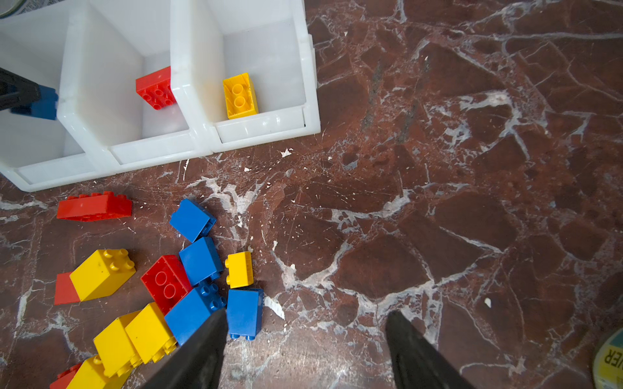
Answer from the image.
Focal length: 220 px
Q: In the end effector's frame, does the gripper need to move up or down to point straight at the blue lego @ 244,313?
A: down
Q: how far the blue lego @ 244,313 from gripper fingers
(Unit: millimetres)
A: 146
